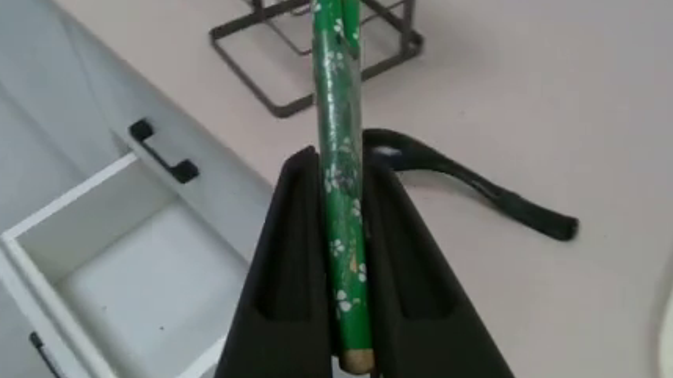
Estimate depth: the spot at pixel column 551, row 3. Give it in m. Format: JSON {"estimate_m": 0.513}
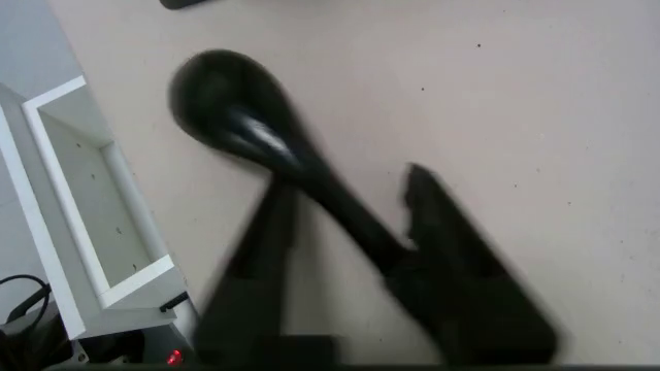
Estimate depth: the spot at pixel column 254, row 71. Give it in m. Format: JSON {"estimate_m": 0.122}
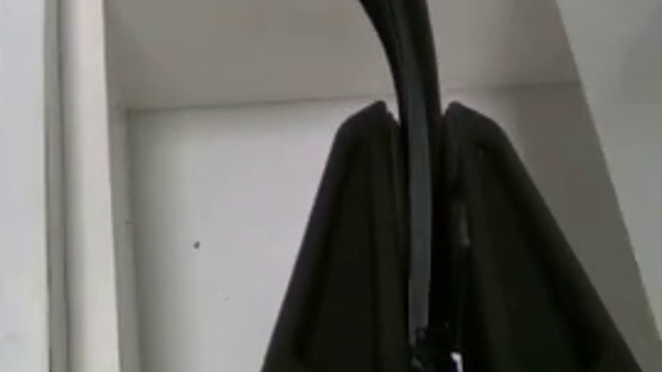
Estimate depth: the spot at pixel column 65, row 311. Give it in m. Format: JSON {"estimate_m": 0.291}
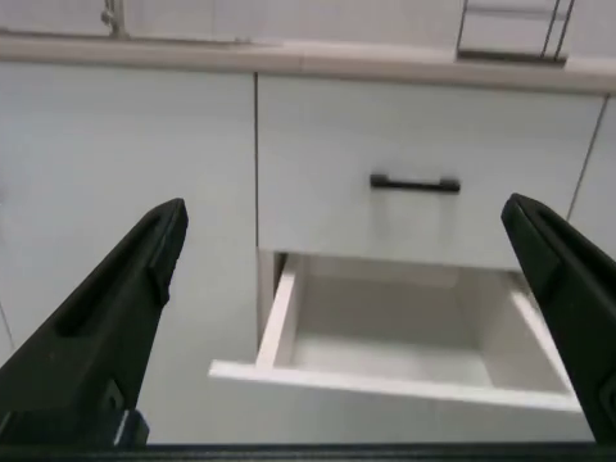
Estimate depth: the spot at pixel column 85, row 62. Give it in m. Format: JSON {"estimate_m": 0.459}
